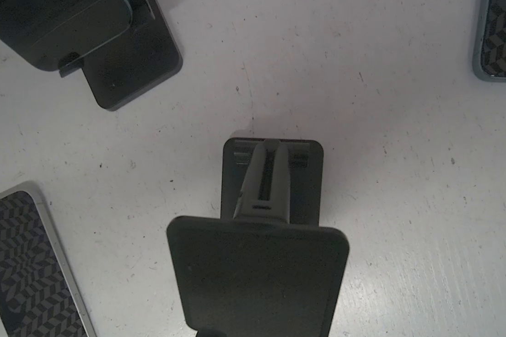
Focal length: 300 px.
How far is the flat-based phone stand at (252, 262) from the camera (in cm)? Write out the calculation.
True size: about 6.9 cm
Endpoints: (170, 250), (342, 277)
Apparent size = sqrt((342 - 170)^2 + (277 - 250)^2) = 174 px
Depth = focal length * true size / apparent size = 300 * 6.9 / 174 = 11.9 cm
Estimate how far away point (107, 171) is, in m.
0.244
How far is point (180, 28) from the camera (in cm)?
22.5
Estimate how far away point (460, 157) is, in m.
0.205
